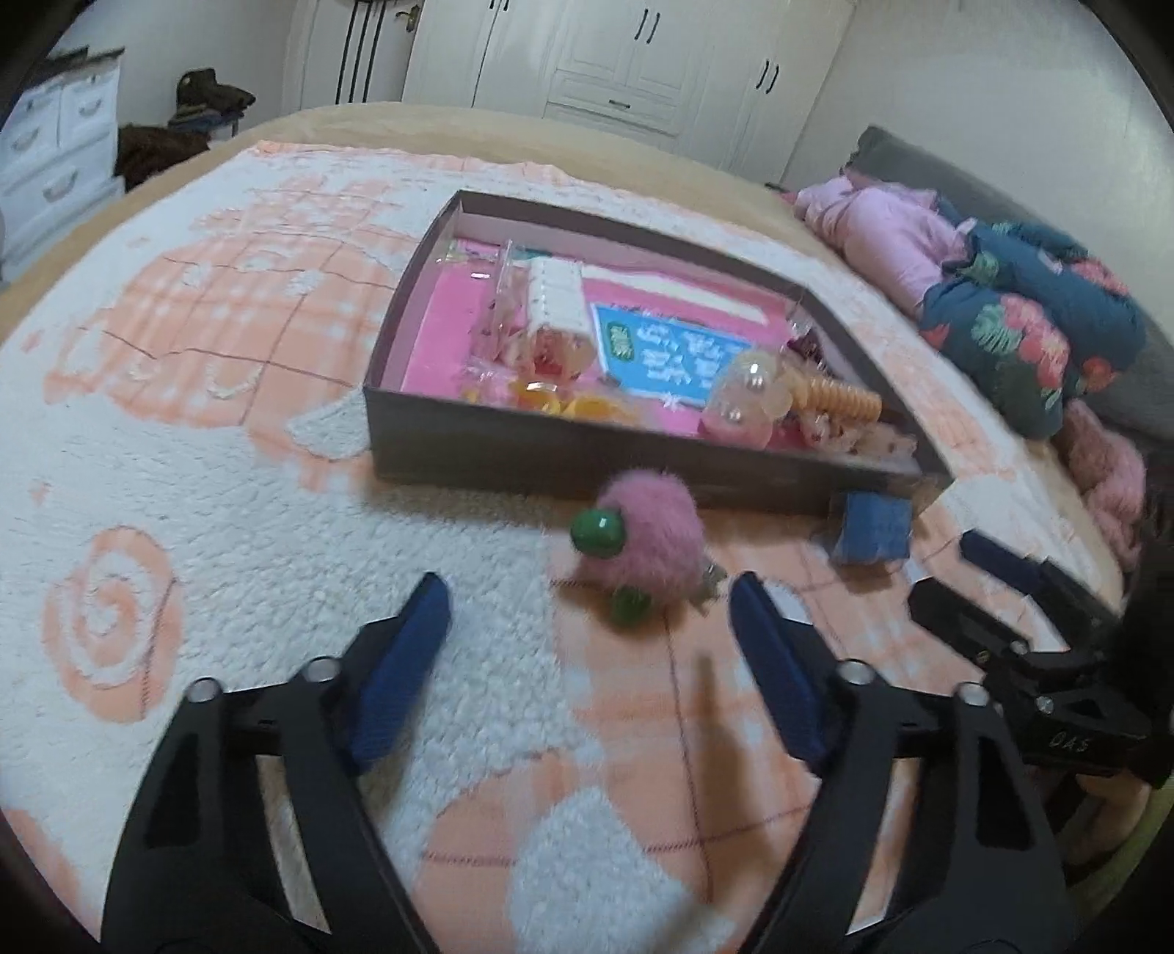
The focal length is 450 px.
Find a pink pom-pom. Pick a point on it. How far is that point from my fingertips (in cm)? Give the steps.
Where the fingertips would meet: pixel (586, 585), depth ≈ 13.1 cm
Pink pom-pom: pixel (662, 558), depth ≈ 11.9 cm
Forward = object depth - fingertip depth = 11.9 - 13.1 = -1.2 cm
Right of the fingertips ≈ 2.0 cm
Down from the fingertips ≈ -1.0 cm
Total distance = √(forward² + right² + down²) = √((-1.2)² + 2.0² + (-1.0)²) = 2.5 cm
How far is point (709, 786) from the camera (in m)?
0.102
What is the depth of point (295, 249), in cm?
22.6
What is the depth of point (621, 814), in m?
0.091
